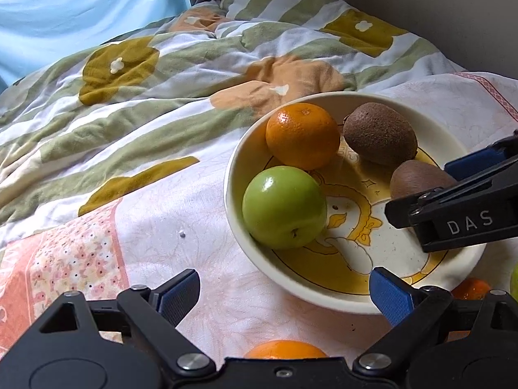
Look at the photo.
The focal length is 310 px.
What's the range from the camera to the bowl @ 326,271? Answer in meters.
Around 0.205 meters.

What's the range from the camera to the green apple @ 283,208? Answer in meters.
Around 0.184 meters.

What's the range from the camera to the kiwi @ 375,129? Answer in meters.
Around 0.227 meters.

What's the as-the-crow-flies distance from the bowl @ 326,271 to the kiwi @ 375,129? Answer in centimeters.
The distance is about 11.3 centimeters.

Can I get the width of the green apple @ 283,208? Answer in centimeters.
Looks like 5.3 centimeters.

